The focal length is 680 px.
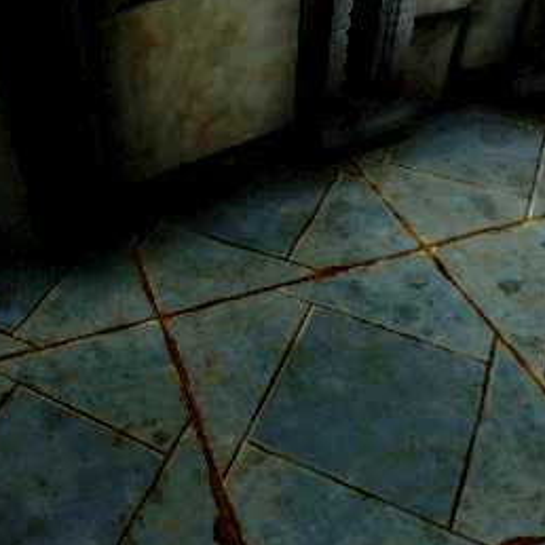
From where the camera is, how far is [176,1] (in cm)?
195

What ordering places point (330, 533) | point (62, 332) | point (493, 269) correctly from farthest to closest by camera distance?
point (493, 269) → point (62, 332) → point (330, 533)

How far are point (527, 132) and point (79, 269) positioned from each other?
190 cm

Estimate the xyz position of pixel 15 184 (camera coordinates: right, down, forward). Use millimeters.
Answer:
(-811, -278, 2018)

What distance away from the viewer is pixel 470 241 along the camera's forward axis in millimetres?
2435

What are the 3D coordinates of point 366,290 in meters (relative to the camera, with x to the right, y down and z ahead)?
(0.29, 0.05, 2.25)

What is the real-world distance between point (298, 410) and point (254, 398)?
0.13 meters

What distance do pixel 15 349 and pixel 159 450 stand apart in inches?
22.5

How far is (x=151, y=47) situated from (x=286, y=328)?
3.15ft

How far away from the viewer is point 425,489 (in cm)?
180

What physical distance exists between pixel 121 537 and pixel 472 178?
182 cm

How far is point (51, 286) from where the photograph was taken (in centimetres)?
220

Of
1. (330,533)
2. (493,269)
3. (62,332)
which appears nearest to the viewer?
(330,533)

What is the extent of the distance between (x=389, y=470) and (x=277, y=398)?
0.34 meters

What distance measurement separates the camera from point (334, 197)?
2.57m

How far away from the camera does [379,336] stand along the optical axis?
6.97 ft

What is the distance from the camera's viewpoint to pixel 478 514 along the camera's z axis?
1764mm

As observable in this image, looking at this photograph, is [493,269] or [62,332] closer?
[62,332]

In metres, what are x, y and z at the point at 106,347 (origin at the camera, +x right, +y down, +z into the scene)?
(-0.51, 0.22, 2.04)

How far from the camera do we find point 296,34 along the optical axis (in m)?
2.33

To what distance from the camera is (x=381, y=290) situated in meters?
2.26

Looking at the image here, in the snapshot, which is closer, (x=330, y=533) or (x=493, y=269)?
(x=330, y=533)
